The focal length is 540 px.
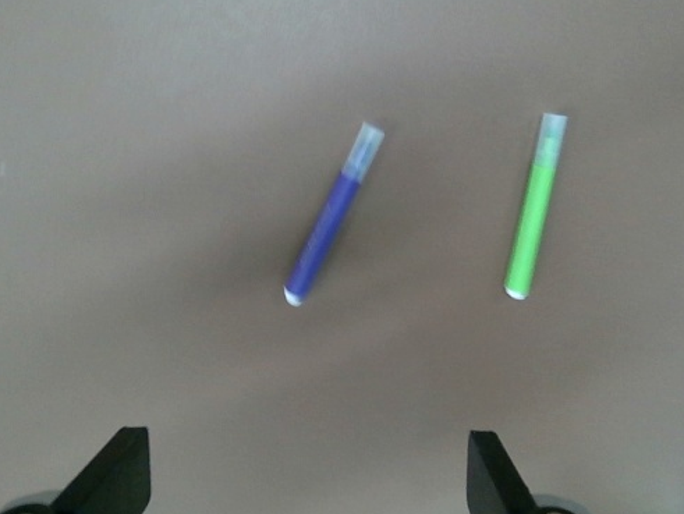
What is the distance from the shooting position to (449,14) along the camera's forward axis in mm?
323

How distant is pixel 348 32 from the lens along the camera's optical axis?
0.323 m

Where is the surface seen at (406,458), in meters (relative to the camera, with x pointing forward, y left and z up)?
(0.443, -0.052, -0.164)

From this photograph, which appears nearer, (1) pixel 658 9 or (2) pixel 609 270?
(1) pixel 658 9

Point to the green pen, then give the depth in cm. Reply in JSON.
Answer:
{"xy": [535, 205], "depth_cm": 36.2}

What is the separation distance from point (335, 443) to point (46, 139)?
30.0cm

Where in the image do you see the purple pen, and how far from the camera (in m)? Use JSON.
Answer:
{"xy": [335, 216], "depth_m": 0.360}

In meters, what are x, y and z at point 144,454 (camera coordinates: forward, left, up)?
(0.150, 0.055, -0.055)

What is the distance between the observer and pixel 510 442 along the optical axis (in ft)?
1.462

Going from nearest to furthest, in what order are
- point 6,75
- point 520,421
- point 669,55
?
point 6,75, point 669,55, point 520,421

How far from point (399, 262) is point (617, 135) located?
0.171m

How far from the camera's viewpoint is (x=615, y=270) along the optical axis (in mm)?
396

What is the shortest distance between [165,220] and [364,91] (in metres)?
0.154

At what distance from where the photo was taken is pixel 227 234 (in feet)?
1.189

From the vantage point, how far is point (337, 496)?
1.479 feet

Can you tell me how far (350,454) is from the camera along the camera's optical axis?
1.432 feet

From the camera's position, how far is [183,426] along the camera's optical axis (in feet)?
1.357

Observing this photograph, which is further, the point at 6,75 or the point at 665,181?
the point at 665,181

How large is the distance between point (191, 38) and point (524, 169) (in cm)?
22.9
